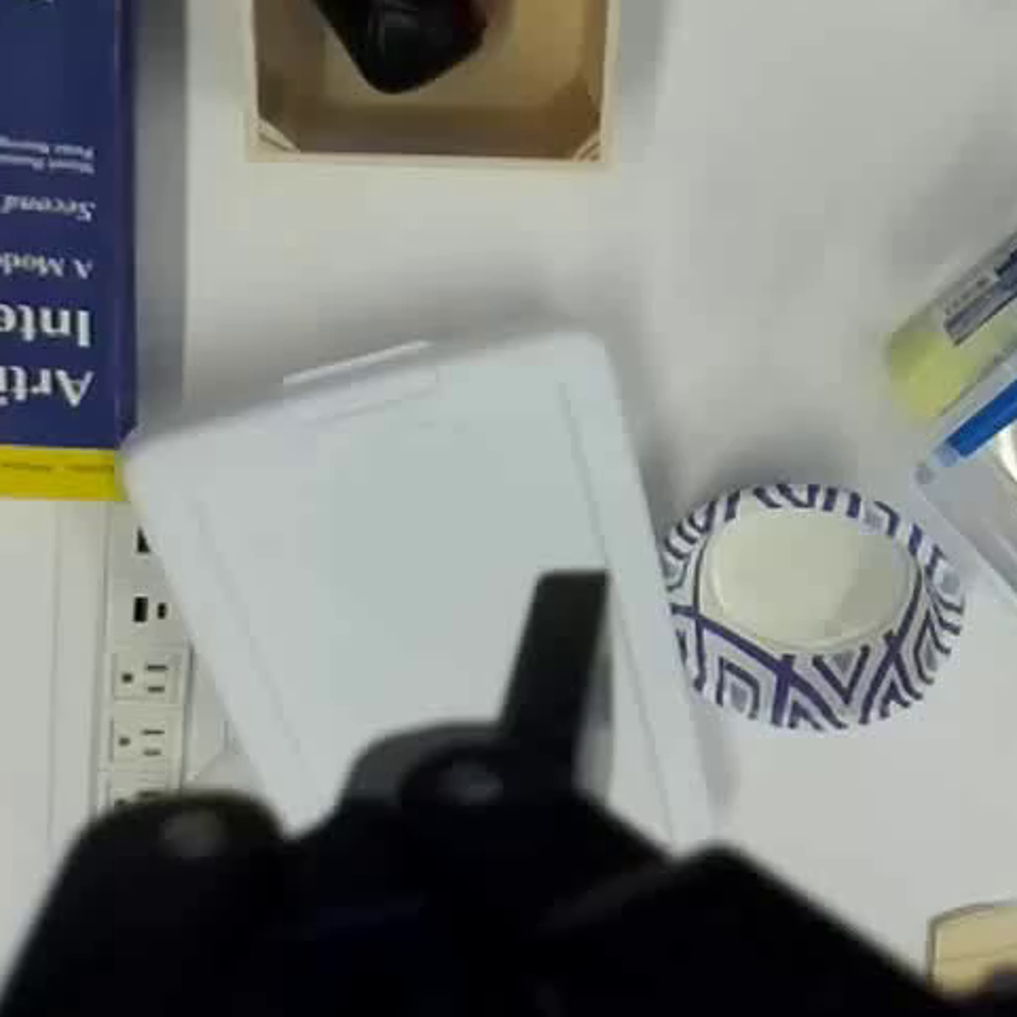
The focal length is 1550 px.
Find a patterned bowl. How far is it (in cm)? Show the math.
Pixel: (829, 683)
Edges: (679, 638), (959, 572)
Span in pixels = √((959 - 679)² + (638 - 572)²) = 288 px
True span ≈ 14.8 cm
Distance = focal length × true span / span in pixels = 1550 × 14.8 / 288 = 79.7 cm
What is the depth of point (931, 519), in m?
0.795
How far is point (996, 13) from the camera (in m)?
0.664
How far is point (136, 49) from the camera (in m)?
0.567
